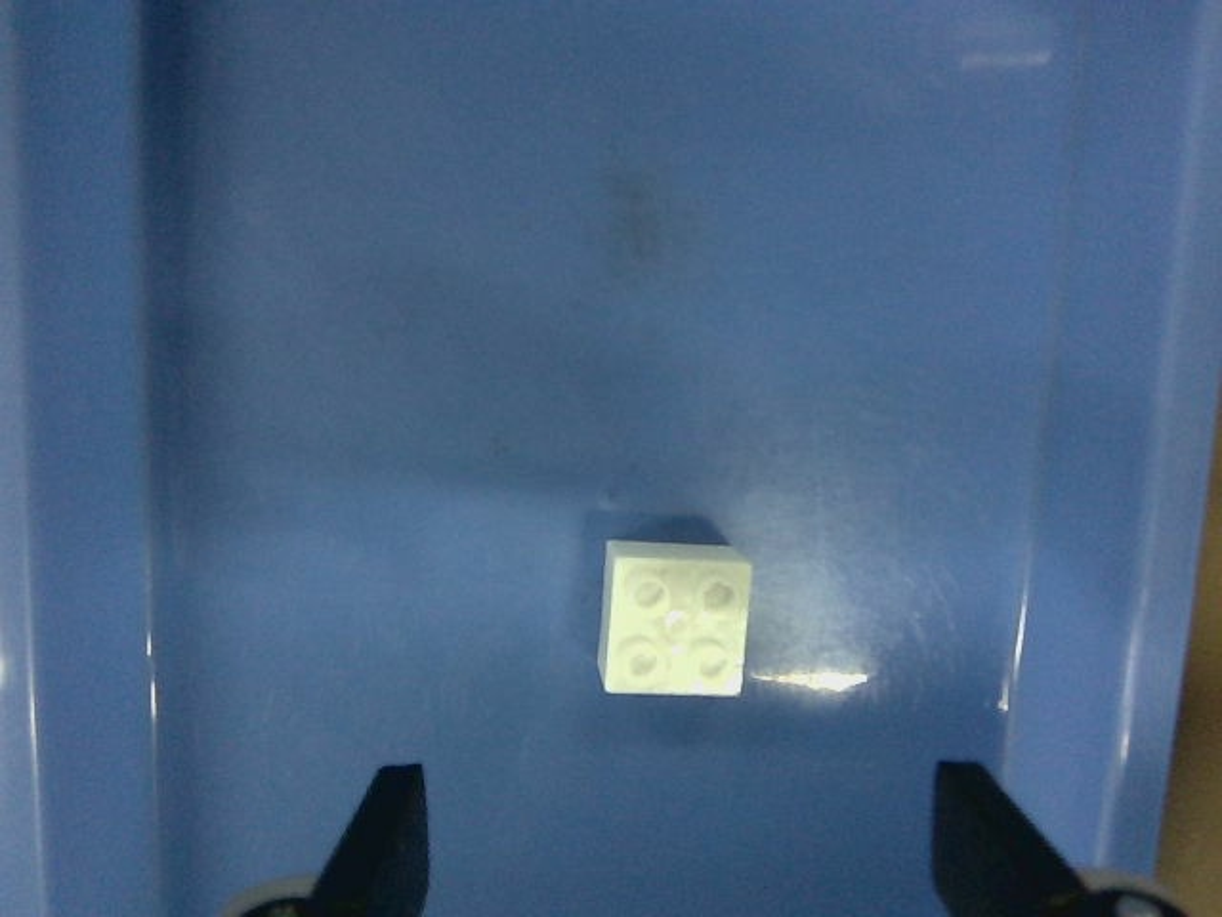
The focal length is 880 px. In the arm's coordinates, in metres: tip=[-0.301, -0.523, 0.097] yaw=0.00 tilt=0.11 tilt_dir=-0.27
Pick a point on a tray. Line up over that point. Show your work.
Tray: at (384, 287)
Where the gripper would land: (635, 646)
Error right in the image ≈ -0.063 m
Error up in the image ≈ 0.094 m
Image right, in the arm's axes = (cos(yaw), sin(yaw)) = (cos(0.00), sin(0.00)) = (1.000, 0.000)
Image up, in the arm's axes = (-sin(yaw), cos(yaw)) = (0.000, 1.000)
Move = error right × image right + error up × image up = -0.063 × (1.000, 0.000) + 0.094 × (0.000, 1.000) = (-0.063, 0.094) m
Target = tip + move = (-0.301, -0.523) + (-0.063, 0.094) = (-0.364, -0.429) m
Distance to move = √((-0.063)² + 0.094²) = 0.113 m
Lined up before the move (within 0.02 m)? 0.113 ≥ 0.02, so no
